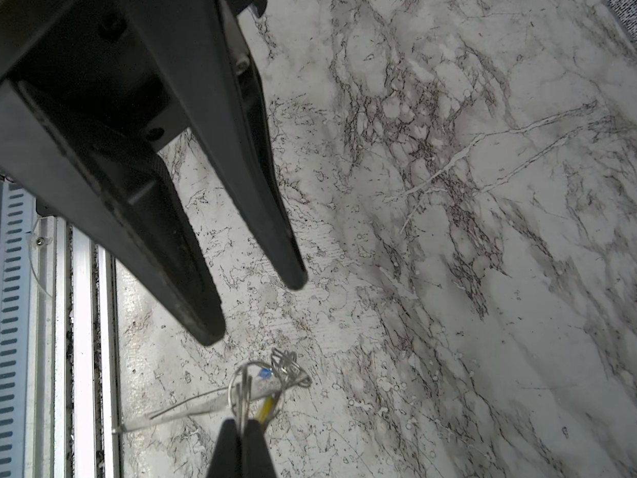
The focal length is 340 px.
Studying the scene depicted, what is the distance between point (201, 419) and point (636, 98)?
0.638 metres

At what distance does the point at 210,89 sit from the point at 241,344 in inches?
12.29

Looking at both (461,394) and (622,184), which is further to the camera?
(622,184)

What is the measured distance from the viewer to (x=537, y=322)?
41.2 cm

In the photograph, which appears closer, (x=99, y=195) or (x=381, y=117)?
(x=99, y=195)

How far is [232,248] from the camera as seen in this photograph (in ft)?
1.253

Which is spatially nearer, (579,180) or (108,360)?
(108,360)

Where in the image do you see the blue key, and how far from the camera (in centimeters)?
(266,373), 34.4 centimeters

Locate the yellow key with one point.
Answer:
(267, 406)

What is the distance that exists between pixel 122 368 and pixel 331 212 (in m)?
0.281

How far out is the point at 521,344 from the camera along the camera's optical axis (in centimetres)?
40.1

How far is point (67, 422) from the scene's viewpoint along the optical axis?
297 mm

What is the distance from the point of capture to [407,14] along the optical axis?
0.537 meters

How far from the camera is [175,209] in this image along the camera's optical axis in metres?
0.115

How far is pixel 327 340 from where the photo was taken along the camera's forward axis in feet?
1.207

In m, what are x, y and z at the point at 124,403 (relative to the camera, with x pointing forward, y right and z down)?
(0.310, -0.195, 0.156)

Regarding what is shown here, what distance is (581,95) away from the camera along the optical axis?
20.64 inches

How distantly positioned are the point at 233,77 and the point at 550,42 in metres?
0.611

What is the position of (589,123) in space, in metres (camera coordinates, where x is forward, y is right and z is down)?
(0.510, 0.322, -0.133)
